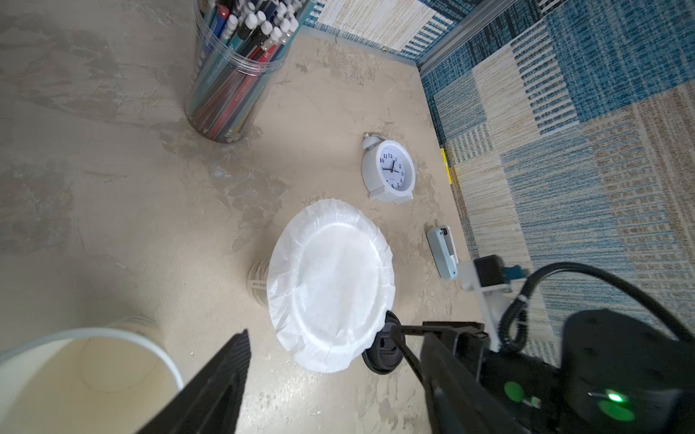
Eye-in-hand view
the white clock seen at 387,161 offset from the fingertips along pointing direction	15.4 inches
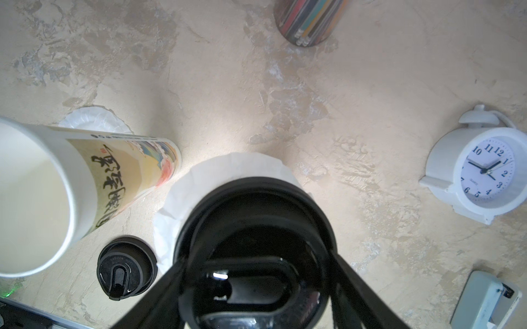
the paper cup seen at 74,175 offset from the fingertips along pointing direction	1.2 inches
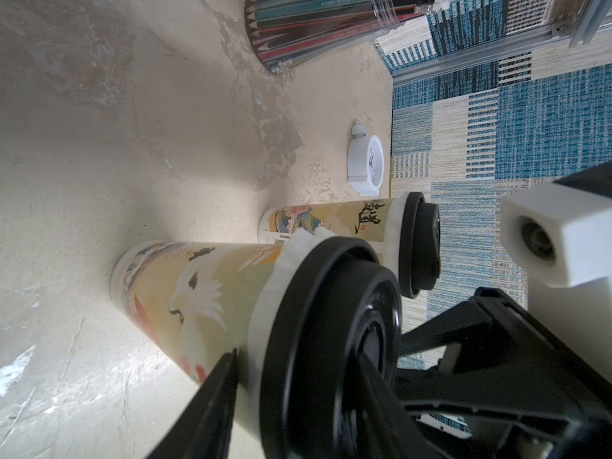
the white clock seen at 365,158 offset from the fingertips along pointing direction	15.9 inches
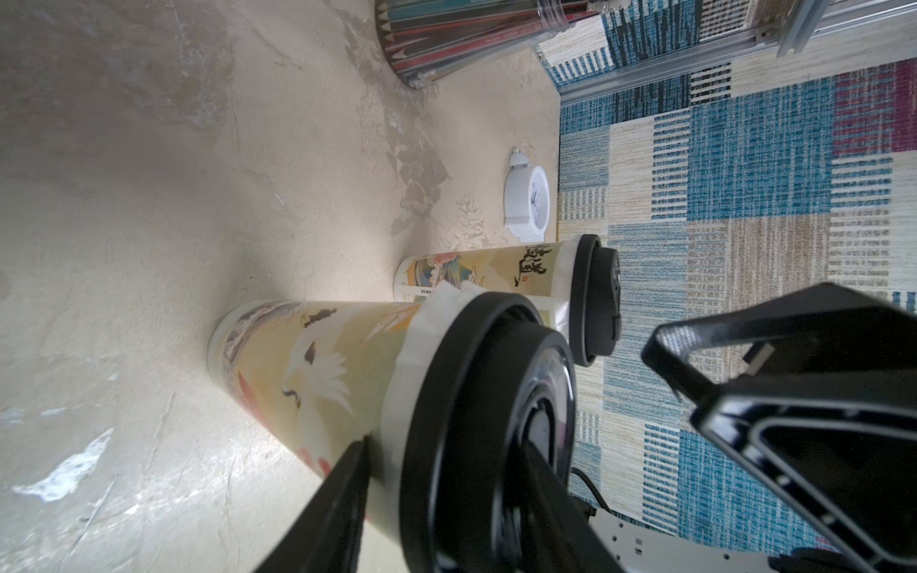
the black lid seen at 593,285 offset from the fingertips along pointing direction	5.1 inches
